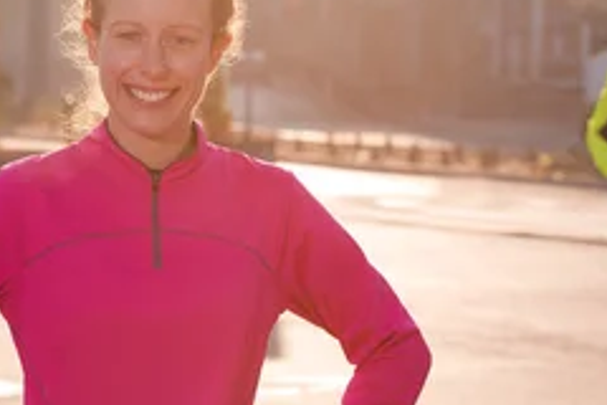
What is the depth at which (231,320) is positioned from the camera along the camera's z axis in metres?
3.91

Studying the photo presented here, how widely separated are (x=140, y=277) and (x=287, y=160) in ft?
114

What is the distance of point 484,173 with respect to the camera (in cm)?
3567

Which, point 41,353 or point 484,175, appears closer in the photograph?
point 41,353

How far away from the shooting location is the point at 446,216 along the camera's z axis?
27.3 metres

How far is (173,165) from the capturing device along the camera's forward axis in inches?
156

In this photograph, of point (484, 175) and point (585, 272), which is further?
point (484, 175)

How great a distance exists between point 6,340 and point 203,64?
37.8ft

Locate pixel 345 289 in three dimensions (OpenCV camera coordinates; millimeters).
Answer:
(55, 114, 4028)

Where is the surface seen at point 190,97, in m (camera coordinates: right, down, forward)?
(-0.15, -0.14, 3.99)

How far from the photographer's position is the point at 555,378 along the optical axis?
13856mm

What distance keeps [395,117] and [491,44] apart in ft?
59.5

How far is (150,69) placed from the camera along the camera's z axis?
396 centimetres

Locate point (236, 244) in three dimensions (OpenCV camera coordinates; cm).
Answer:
(-9, 5, 393)

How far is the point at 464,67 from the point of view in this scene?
71790 mm

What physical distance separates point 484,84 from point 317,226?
63.6 meters

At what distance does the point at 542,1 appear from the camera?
6260 centimetres

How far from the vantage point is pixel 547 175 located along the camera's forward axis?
35125 mm

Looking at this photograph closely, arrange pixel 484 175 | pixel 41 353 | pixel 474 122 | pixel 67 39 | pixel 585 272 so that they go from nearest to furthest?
pixel 41 353
pixel 67 39
pixel 585 272
pixel 484 175
pixel 474 122

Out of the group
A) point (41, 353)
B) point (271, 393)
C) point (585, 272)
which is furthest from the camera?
point (585, 272)

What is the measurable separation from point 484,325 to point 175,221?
1281 cm

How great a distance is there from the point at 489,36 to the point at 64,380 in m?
74.6

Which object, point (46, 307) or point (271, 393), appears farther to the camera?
point (271, 393)
